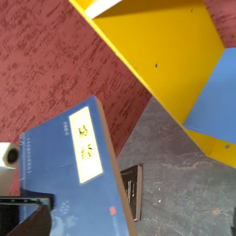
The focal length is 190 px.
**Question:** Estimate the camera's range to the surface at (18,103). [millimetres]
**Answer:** about 569 mm

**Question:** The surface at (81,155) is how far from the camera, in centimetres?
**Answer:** about 23.9 cm

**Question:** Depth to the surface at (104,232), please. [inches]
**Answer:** about 7.5 in

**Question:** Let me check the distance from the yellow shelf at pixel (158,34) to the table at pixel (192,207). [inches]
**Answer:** about 14.0 in

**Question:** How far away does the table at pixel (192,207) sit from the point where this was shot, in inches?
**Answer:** about 16.3 in

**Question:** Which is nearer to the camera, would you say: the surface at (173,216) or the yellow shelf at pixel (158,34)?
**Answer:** the yellow shelf at pixel (158,34)

